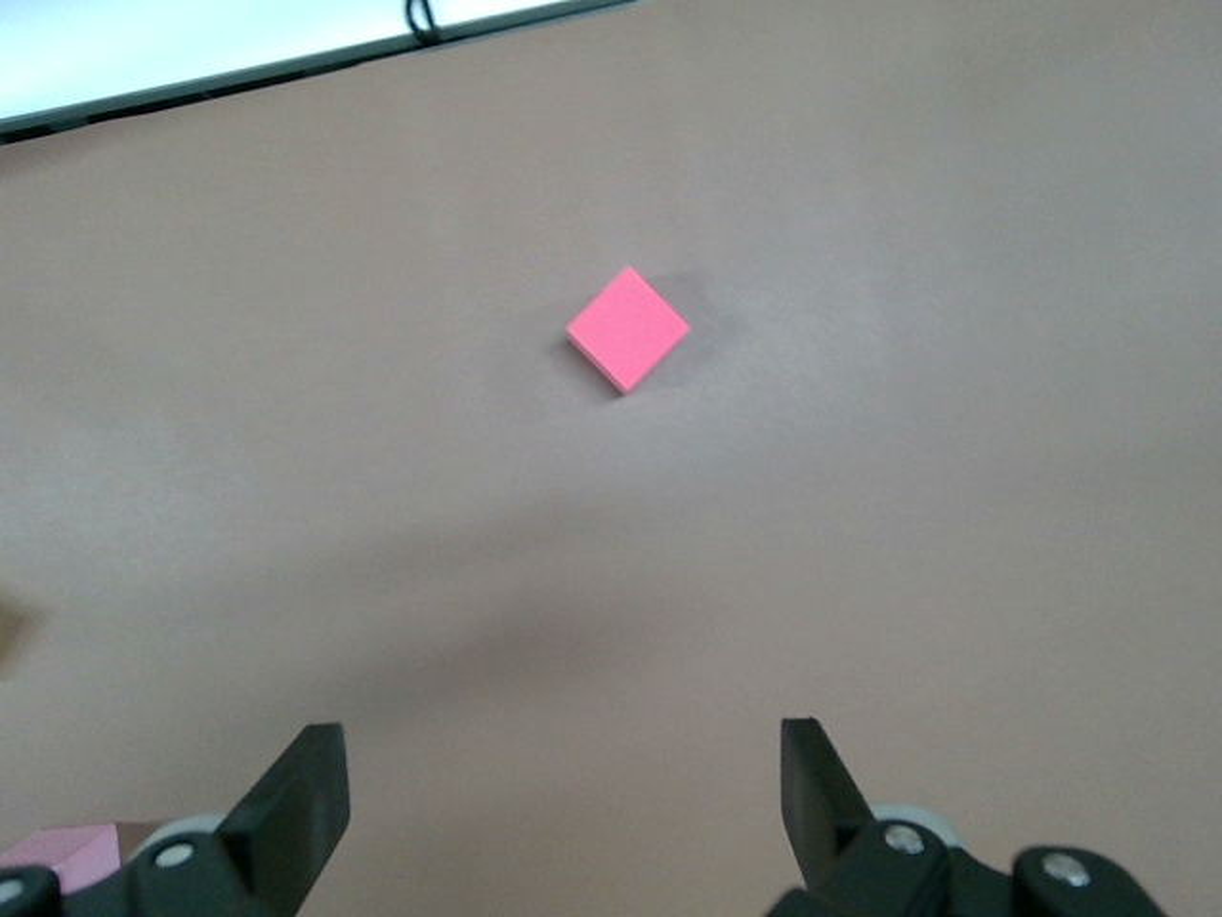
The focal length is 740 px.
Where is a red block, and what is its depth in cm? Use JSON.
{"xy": [629, 331], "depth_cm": 49.5}
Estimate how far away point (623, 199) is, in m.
0.551
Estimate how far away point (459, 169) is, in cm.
55.0
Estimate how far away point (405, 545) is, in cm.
56.1
